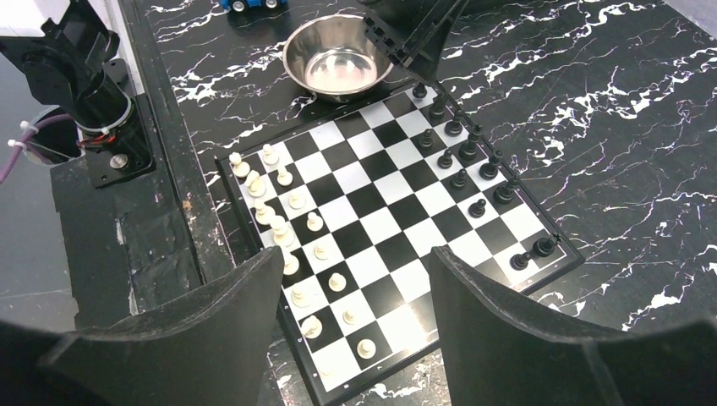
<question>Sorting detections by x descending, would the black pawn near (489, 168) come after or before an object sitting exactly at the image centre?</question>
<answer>before</answer>
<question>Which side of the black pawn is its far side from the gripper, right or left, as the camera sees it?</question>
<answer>right</answer>
